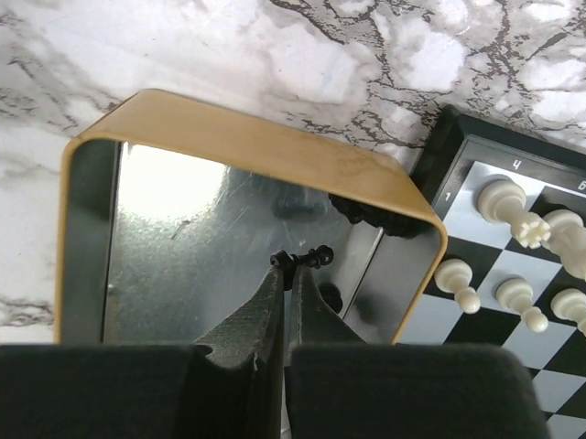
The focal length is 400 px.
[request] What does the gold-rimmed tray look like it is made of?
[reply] Metal
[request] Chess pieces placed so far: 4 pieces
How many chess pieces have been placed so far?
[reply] 4 pieces
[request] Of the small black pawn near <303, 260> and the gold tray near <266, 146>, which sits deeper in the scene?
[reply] The small black pawn
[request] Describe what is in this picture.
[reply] A dark gripper reaches into a gold-rimmed tray holding dark pieces, next to a chessboard with white pieces on it.
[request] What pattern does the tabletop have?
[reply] Grey and white marbling
